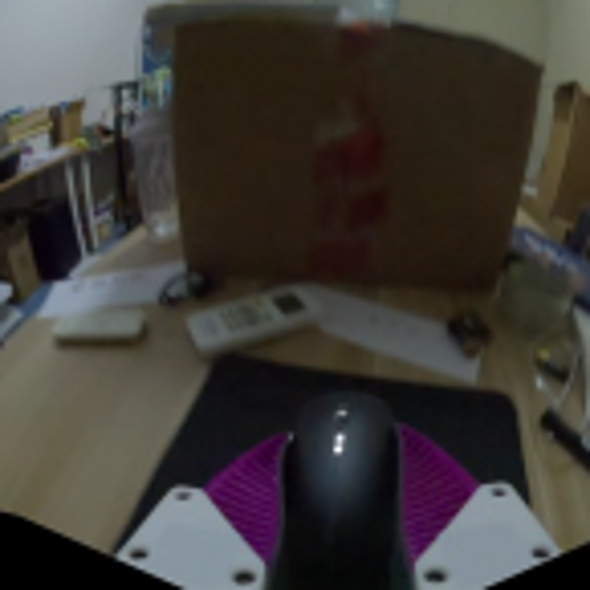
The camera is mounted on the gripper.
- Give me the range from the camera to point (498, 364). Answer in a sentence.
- Its depth is about 30.3 cm.
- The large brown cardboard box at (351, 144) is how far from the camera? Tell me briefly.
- Roughly 33.7 cm.
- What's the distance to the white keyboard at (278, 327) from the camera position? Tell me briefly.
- 33.3 cm.
